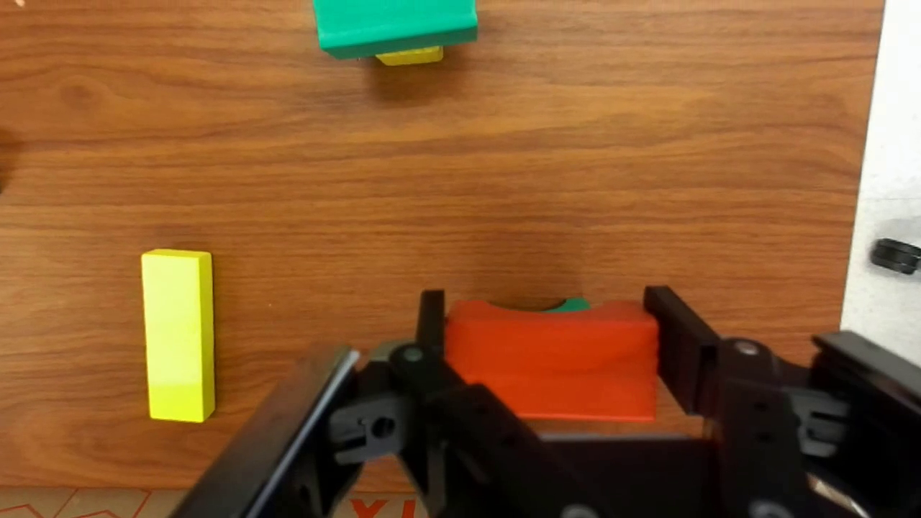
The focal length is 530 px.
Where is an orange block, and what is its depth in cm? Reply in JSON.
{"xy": [564, 364], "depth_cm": 15.5}
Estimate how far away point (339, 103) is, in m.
0.264
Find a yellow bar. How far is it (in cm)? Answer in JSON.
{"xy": [174, 268], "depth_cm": 26.6}
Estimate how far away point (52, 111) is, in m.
0.270
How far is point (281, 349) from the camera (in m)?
0.293
